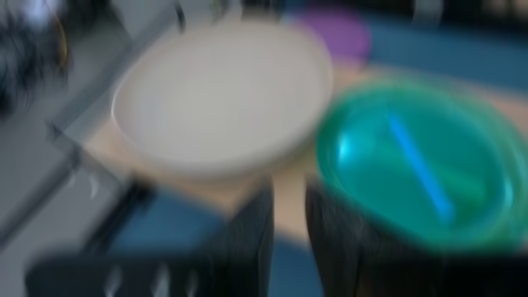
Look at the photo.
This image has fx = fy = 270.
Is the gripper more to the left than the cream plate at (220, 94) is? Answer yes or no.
no
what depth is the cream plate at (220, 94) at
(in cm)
27.0 cm
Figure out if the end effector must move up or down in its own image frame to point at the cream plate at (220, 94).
up
